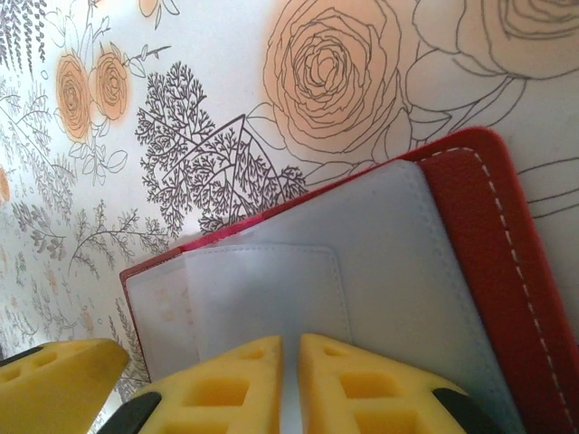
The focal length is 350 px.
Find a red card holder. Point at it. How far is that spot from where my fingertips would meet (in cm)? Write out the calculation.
Where the fingertips would meet: at (296, 351), depth ≈ 9.3 cm
Red card holder: at (467, 167), depth ≈ 6.0 cm
Forward = object depth - fingertip depth = 6.0 - 9.3 = -3.3 cm
Right of the fingertips ≈ 2.9 cm
Down from the fingertips ≈ -4.4 cm
Straight-line distance = sqrt(forward^2 + right^2 + down^2) = sqrt((-3.3)^2 + 2.9^2 + (-4.4)^2) = 6.2 cm
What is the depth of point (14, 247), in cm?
30.1
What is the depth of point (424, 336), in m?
0.069
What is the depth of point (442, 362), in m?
0.068
